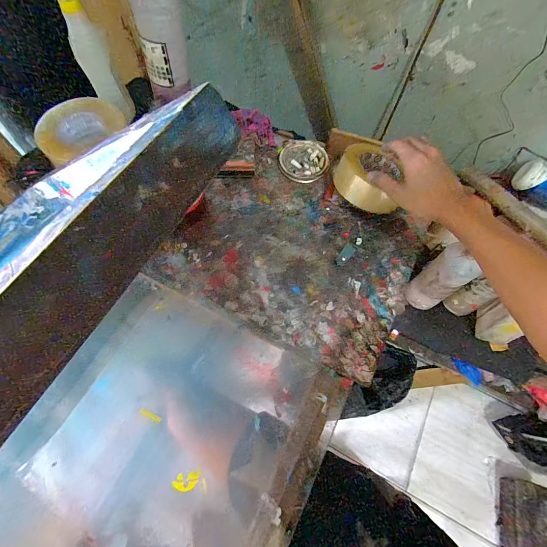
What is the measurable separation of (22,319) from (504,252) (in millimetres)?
422

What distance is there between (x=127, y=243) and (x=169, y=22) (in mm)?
573

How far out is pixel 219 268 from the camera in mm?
497

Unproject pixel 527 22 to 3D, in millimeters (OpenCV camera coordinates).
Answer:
(463, -456, 537)

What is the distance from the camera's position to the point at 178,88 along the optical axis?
594 mm

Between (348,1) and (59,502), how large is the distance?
0.99m

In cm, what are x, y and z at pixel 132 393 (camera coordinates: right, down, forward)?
(-20.0, 17.1, 41.8)

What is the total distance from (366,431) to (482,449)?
1.219ft

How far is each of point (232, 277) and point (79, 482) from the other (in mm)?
327

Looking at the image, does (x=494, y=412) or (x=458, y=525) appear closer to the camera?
(x=458, y=525)

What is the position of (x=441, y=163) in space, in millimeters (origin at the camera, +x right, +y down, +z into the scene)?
(217, -142, 381)

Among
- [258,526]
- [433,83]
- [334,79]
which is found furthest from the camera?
[334,79]

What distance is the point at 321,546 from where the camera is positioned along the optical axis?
1.252ft

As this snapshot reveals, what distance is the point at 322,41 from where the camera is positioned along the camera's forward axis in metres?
0.71

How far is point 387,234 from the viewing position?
53.7 cm

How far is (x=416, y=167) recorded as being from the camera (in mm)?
386

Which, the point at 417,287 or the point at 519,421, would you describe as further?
the point at 519,421

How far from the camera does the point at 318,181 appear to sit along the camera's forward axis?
0.59m

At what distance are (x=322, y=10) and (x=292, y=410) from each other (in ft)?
2.71

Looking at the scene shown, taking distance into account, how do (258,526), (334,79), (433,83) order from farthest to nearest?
(334,79) → (433,83) → (258,526)

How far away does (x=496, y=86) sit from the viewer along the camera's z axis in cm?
62.9

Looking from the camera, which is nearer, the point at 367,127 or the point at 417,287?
the point at 417,287

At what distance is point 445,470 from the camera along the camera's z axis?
0.92 m
